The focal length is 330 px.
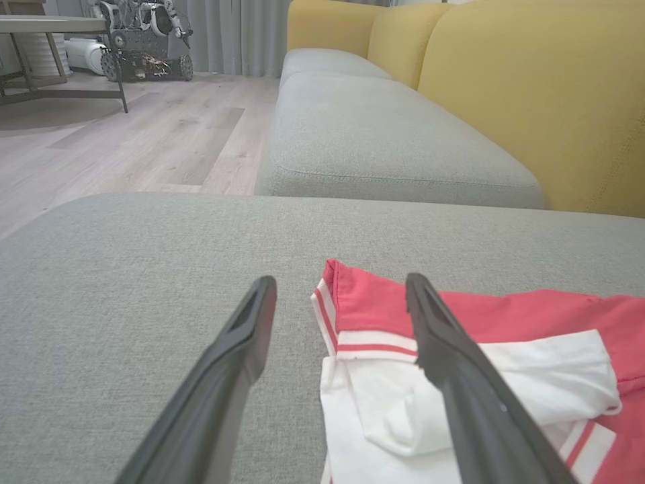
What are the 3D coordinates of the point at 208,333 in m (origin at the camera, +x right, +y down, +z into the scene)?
(-0.073, 0.059, 0.212)

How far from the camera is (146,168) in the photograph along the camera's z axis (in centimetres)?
133.6

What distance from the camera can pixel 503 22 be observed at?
885 mm

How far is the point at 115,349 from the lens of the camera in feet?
0.657

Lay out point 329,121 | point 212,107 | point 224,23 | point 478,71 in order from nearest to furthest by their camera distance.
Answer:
point 329,121 → point 478,71 → point 212,107 → point 224,23

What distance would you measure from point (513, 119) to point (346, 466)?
0.896 meters

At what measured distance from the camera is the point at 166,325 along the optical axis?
218 mm

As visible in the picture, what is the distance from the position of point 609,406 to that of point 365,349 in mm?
134

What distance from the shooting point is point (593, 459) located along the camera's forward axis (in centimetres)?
14.1

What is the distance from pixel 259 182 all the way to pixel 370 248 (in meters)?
0.387

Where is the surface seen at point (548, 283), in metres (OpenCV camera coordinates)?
(0.195, 0.035, 0.269)

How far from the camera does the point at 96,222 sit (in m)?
0.333

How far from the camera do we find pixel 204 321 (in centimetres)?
22.0

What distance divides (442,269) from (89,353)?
0.261 m

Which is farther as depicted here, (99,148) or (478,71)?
(99,148)

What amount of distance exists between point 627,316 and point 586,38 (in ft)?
2.146

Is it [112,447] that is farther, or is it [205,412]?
[112,447]

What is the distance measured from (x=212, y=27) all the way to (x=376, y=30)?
1.782 meters

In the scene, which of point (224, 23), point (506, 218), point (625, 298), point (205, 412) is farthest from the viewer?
point (224, 23)

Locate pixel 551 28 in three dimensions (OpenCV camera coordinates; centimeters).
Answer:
(51.0, -47.7, 70.3)

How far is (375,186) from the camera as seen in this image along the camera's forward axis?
0.578 metres

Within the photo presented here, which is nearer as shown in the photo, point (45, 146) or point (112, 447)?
point (112, 447)

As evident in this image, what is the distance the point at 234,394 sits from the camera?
7.2cm
